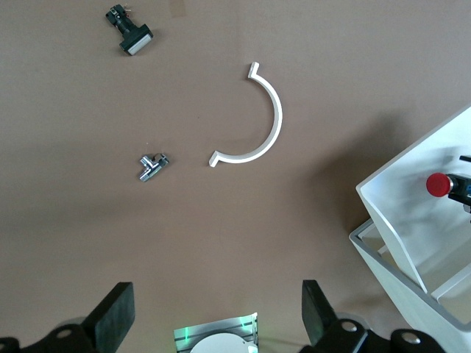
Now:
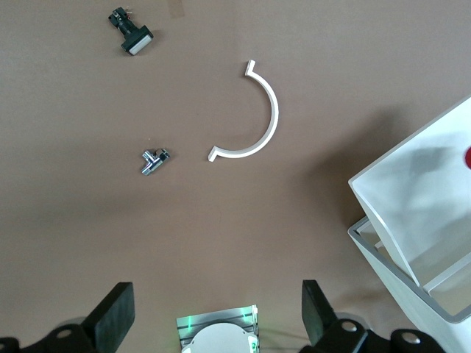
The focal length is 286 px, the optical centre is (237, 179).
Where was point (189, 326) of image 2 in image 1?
[186, 337]
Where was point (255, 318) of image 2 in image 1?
[254, 326]
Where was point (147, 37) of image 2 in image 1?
[147, 36]
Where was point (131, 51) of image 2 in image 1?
[130, 50]
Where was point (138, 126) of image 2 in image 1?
[136, 130]
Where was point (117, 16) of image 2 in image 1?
[115, 14]
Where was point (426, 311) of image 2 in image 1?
[434, 318]
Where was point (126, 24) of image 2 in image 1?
[125, 22]
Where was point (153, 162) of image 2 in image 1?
[151, 168]
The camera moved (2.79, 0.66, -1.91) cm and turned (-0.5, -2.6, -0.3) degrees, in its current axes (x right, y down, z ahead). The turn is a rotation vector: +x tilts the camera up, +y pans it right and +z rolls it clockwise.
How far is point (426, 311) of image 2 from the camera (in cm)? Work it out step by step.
In image 1: (434, 318)
Lens distortion: small
Corrected for the turn = (434, 318) rotated by (0.5, 2.6, 0.3) degrees = (452, 321)
Disparity in x = 452 - 426 = 26 px
Pixels from centre = 452 - 237 = 215 px
Depth = (focal length * move right - pixels from centre * move ahead) / disparity = (286 * 2.79 - 215 * (-1.91)) / 26 = (797.94 - (-410.65)) / 26 = 1208.59 / 26 = 46.5 cm
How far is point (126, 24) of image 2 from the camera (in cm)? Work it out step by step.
In image 1: (125, 22)
Lens distortion: small
Corrected for the turn = (125, 22) rotated by (0.5, 2.6, 0.3) degrees = (140, 21)
Disparity in x = 140 - 126 = 14 px
Pixels from centre = 140 - 237 = -97 px
Depth = (focal length * move right - pixels from centre * move ahead) / disparity = (286 * 2.79 - (-97) * (-1.91)) / 14 = (797.94 - 185.27) / 14 = 612.67 / 14 = 43.8 cm
